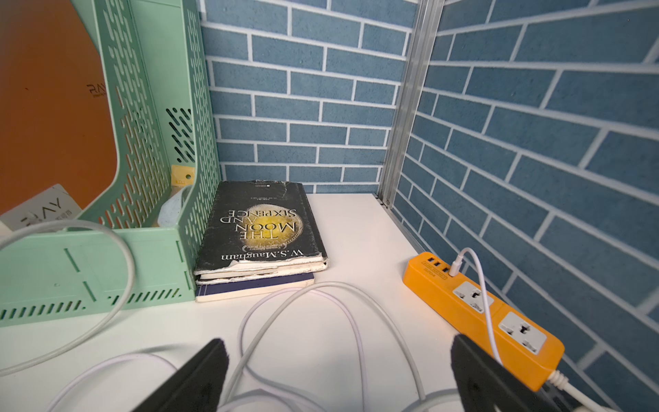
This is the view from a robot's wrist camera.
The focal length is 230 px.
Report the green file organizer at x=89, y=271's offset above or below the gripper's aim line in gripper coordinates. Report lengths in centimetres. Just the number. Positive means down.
5.0
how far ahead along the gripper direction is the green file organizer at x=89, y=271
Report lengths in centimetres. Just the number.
10.2
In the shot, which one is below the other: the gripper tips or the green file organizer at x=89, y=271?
the gripper tips
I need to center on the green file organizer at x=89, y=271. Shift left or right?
left
